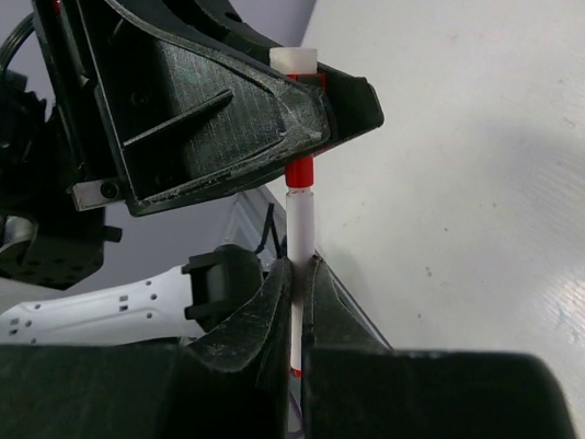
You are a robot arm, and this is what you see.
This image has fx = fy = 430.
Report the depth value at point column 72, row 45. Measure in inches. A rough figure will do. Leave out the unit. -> 6
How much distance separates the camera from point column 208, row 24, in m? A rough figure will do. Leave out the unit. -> 0.16
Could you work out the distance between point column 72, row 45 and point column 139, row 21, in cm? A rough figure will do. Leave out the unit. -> 4
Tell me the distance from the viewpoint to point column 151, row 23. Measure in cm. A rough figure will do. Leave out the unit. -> 14
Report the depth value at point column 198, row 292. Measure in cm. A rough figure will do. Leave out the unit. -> 43
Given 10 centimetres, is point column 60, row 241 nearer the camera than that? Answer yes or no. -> no
